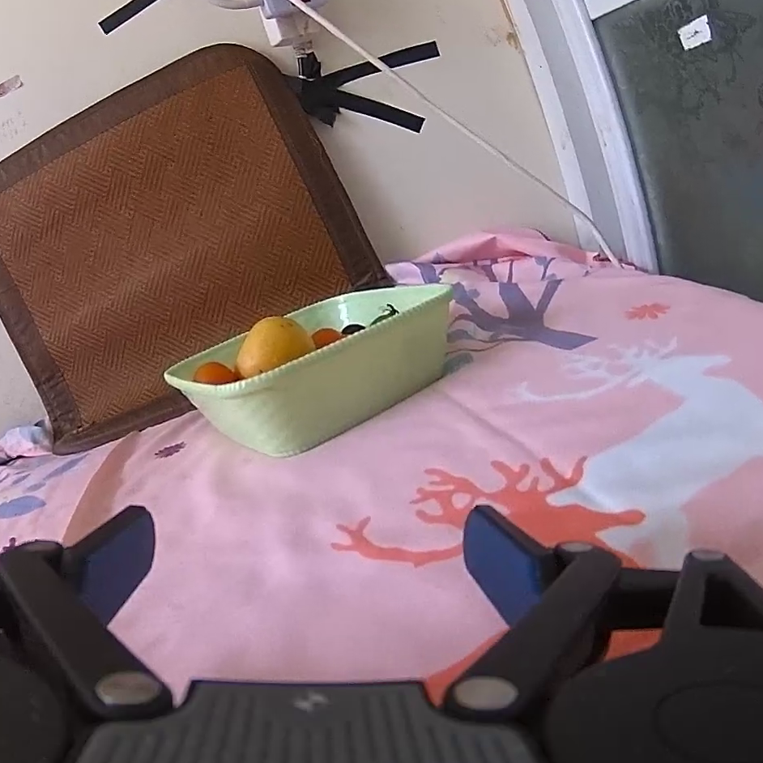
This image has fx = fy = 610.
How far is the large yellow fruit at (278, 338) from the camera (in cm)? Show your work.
Physical size ≈ 4.8 cm
Edge pixels: (236, 358), (303, 328)
Apparent size = √((303 - 236)² + (358 - 328)²) = 73 px
Distance from the camera = focal length · physical size / apparent size = 610 · 4.8 / 73 = 40.1 cm
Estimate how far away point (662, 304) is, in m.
0.359
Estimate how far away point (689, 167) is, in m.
0.437
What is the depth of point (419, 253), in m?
0.643
